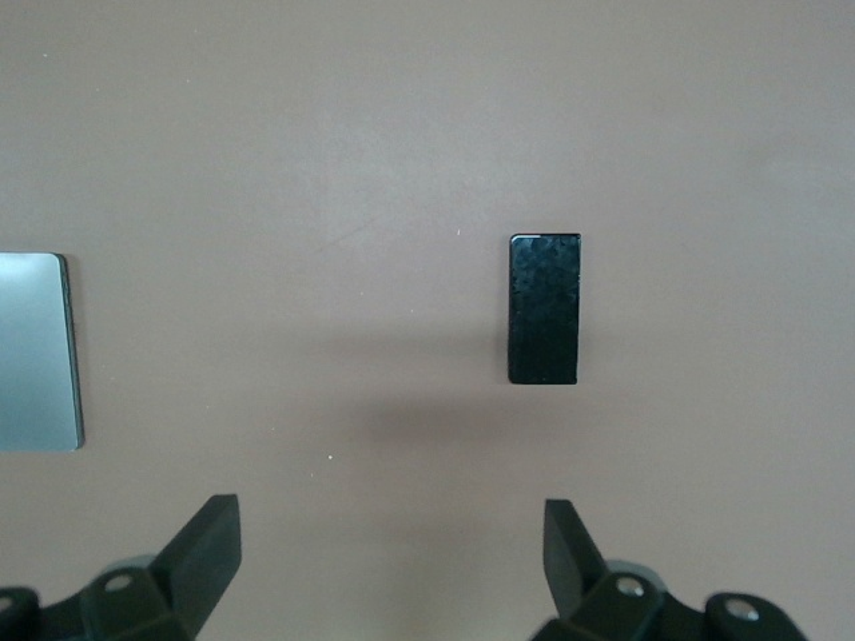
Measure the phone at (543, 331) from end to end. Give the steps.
Actual span ≈ 15.4 cm
Edge pixels: (543, 384), (545, 234)
Apparent span = √((545 - 543)² + (384 - 234)²) = 150 px
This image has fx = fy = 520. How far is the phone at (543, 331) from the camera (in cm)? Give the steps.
Distance = focal length × actual span / apparent span = 520 × 15.4 / 150 = 53.4 cm
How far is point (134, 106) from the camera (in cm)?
51.1
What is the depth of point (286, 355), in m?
0.55
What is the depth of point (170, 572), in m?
0.11
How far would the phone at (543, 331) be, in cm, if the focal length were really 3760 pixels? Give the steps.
Distance = focal length × actual span / apparent span = 3760 × 15.4 / 150 = 386.0 cm
